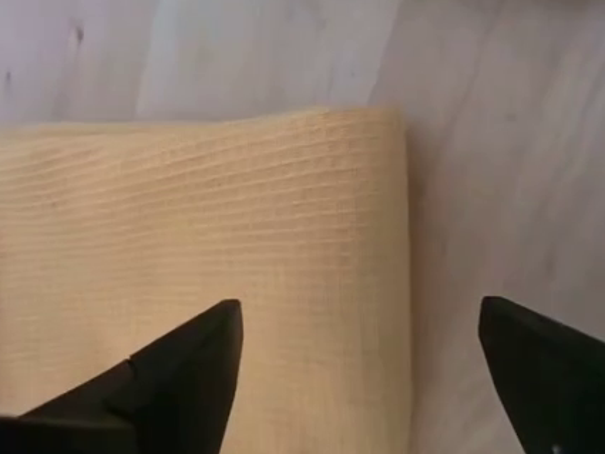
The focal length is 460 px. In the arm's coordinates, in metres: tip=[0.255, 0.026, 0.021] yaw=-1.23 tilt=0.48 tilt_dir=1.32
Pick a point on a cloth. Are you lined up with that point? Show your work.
Cloth: at (117, 225)
Where the gripper would land: (388, 290)
Gap right in the image ≈ -0.102 m
Gap up in the image ≈ 0.016 m
Image right, in the arm's axes = (cos(yaw), sin(yaw)) = (cos(-1.23), sin(-1.23)) = (0.334, -0.942)
Image up, in the arm's axes = (-sin(yaw), cos(yaw)) = (0.942, 0.334)
Move = gap right × image right + gap up × image up = -0.102 × (0.334, -0.942) + 0.016 × (0.942, 0.334) = (-0.019, 0.101) m
Goal = tip + move = (0.255, 0.026) + (-0.019, 0.101) = (0.236, 0.127) m
Length of the move = √((-0.019)² + 0.101²) = 0.103 m
Lined up (within 0.02 m)? 0.103 ≥ 0.02, so no
